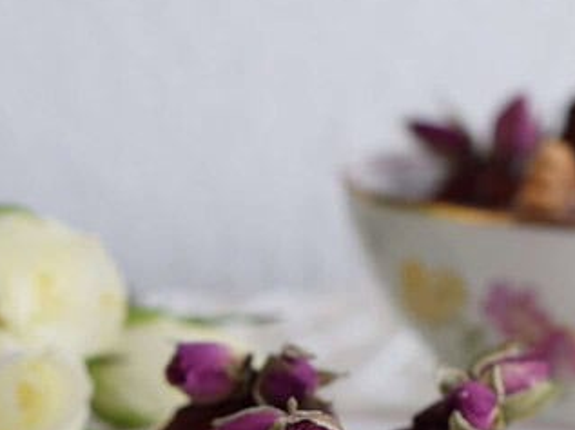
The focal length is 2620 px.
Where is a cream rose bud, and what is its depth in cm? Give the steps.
Location: (146, 369)
Opposite edges: (102, 420), (189, 320)
Span in the image = √((189 − 102)² + (420 − 320)²) = 133 px
Real span ≈ 2.5 cm
Depth = focal length × real span ÷ span in the image = 2620 × 2.5 ÷ 133 = 49.2 cm
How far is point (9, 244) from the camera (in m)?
0.472
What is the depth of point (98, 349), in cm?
48.6
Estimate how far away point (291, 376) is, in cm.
40.1
